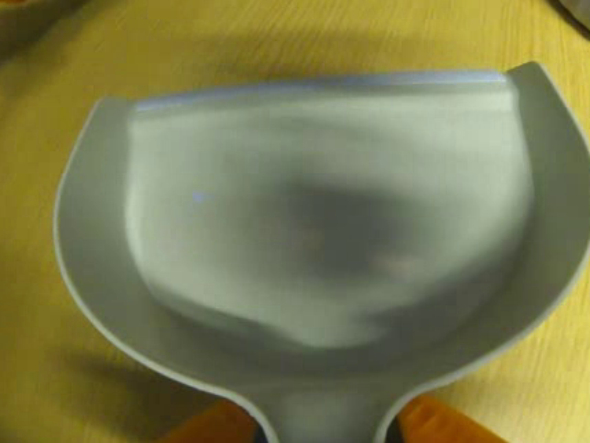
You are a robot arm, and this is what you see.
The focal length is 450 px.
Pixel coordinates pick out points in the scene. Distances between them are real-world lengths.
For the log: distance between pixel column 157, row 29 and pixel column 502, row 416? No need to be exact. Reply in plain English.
As the crow flies, pixel column 157, row 29 to pixel column 502, row 416 is 31 centimeters.

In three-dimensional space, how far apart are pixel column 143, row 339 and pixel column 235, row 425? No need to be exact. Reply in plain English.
The Euclidean distance from pixel column 143, row 339 to pixel column 235, row 425 measures 4 centimeters.

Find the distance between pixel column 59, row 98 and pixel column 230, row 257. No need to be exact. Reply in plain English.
As the crow flies, pixel column 59, row 98 to pixel column 230, row 257 is 18 centimeters.

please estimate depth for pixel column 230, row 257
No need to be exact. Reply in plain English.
Pixel column 230, row 257 sits 17 centimeters from the camera.

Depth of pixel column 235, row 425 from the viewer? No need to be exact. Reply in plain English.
The depth at pixel column 235, row 425 is 11 centimeters.

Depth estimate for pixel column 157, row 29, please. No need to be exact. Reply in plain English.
The range from the camera to pixel column 157, row 29 is 26 centimeters.

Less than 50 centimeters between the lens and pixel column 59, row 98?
Yes.

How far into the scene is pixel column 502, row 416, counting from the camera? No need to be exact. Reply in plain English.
Pixel column 502, row 416 is at a depth of 15 centimeters.

